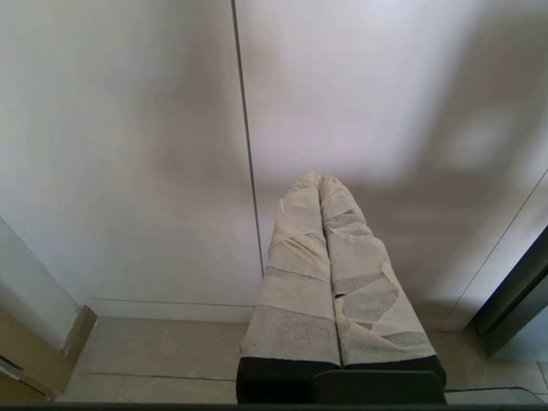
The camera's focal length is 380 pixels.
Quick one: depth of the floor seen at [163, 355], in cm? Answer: Roughly 101.1 cm.
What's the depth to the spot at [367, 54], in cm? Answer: Approximately 44.0 cm.
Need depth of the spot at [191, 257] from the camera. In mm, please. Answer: I'd say 809 mm.
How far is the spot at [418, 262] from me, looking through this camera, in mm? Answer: I'd say 784 mm.
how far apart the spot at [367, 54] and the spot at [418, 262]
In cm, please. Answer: Best guess: 49.3 cm.
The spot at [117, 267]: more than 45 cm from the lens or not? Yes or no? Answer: Yes
